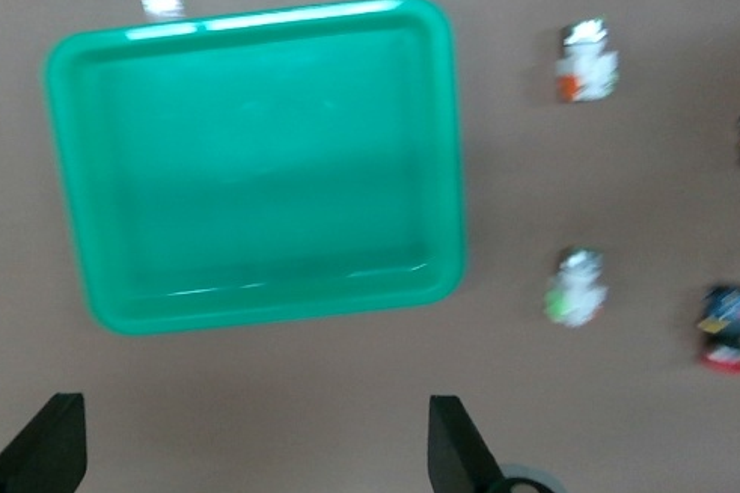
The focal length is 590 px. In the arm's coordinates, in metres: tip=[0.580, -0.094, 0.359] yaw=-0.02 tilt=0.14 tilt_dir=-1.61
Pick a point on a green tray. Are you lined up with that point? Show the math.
Green tray: pixel (262, 166)
Spot straight below the gripper: (284, 163)
Error right in the image ≈ -0.020 m
Error up in the image ≈ -0.002 m
Image right, in the arm's axes = (cos(yaw), sin(yaw)) = (cos(-0.02), sin(-0.02)) = (1.000, -0.020)
Image up, in the arm's axes = (-sin(yaw), cos(yaw)) = (0.020, 1.000)
Move = error right × image right + error up × image up = -0.020 × (1.000, -0.020) + (-0.002) × (0.020, 1.000) = (-0.020, -0.002) m
Goal = tip + move = (0.580, -0.094) + (-0.020, -0.002) = (0.560, -0.096) m
Distance to move = √((-0.020)² + (-0.002)²) = 0.02010 m
Lined up (within 0.02 m)? 0.02010 ≥ 0.02, so no
